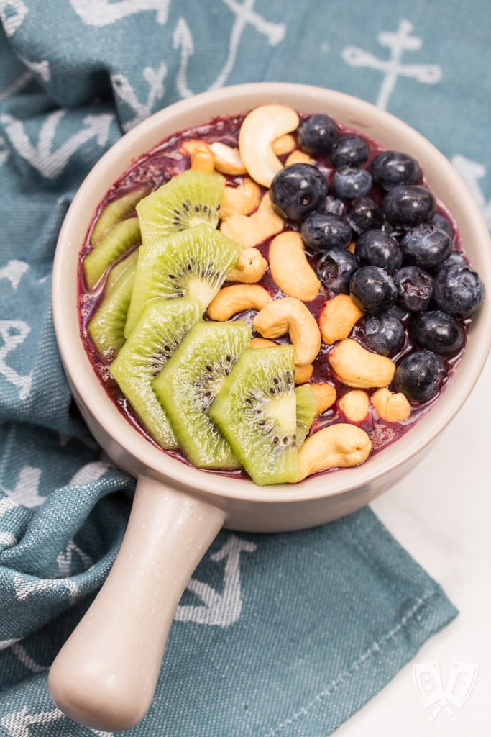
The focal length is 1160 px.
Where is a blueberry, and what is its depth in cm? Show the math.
Position in the image: (297, 190)
Edge pixels: (274, 209), (320, 172)
Size in pixels = √((320 − 274)² + (209 − 172)²) = 59 px
Actual size ≈ 1.8 cm
Depth = focal length × actual size / size in pixels = 1160 × 1.8 / 59 = 35.4 cm
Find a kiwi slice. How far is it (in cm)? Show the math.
Position in the image: (152, 360)
Edge pixels: (144, 424), (165, 299)
Size in pixels = √((165 − 144)² + (424 − 299)²) = 127 px
Actual size ≈ 3.6 cm
Depth = focal length × actual size / size in pixels = 1160 × 3.6 / 127 = 32.9 cm
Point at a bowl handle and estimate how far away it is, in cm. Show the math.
Position in the image: (134, 611)
Edge pixels: (83, 724), (185, 494)
Size in pixels = √((185 − 83)² + (724 − 494)²) = 252 px
Actual size ≈ 6.7 cm
Depth = focal length × actual size / size in pixels = 1160 × 6.7 / 252 = 30.8 cm
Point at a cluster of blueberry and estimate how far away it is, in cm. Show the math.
Position in the image: (382, 250)
Edge pixels: (305, 119), (443, 376)
Size in pixels = √((443 − 305)² + (376 − 119)²) = 292 px
Actual size ≈ 8.7 cm
Depth = focal length × actual size / size in pixels = 1160 × 8.7 / 292 = 34.6 cm
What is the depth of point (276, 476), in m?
0.326
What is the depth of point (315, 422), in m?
0.341
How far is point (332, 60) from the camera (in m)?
0.423
